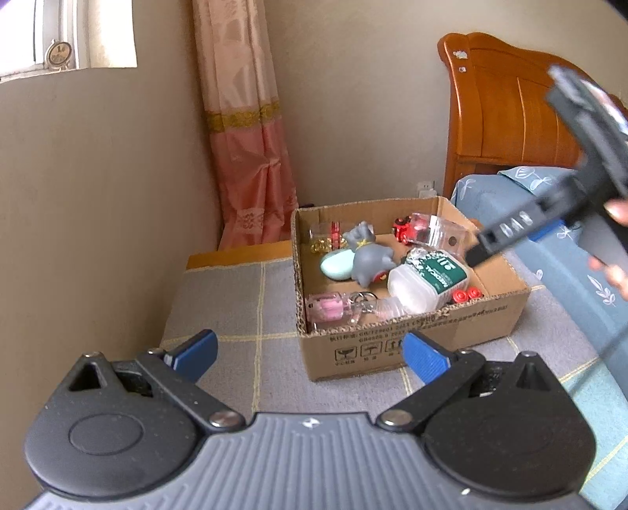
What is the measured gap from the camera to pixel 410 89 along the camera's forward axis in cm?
100.4

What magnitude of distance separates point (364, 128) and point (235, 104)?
59.7 cm

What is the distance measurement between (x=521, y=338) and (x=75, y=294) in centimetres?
53.0

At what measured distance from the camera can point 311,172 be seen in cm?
118.8

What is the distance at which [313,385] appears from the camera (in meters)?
0.281

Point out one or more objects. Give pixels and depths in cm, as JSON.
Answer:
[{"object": "cardboard box", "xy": [366, 352], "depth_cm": 26.1}, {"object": "grey checked blanket", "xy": [235, 306], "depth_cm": 37.8}, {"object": "wooden headboard", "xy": [506, 114], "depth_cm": 89.5}, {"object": "pink curtain", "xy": [247, 149], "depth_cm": 79.5}, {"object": "grey figurine", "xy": [369, 255], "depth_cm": 34.6}, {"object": "pink bottle", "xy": [325, 310], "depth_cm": 31.0}]

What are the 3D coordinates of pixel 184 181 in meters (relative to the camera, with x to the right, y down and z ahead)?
(-0.296, -0.196, 0.627)

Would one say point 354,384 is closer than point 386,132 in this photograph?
Yes

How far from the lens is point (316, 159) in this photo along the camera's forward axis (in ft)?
3.791

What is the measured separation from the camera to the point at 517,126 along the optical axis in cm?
91.6

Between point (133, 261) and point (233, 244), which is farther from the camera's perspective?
point (233, 244)

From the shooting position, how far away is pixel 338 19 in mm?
826

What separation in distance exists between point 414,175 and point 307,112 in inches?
21.74

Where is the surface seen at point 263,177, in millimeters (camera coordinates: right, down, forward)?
(-142, -261, 853)

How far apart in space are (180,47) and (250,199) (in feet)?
1.677

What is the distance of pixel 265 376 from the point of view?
292 mm

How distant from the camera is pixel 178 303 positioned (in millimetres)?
388

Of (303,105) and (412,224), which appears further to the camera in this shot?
(303,105)
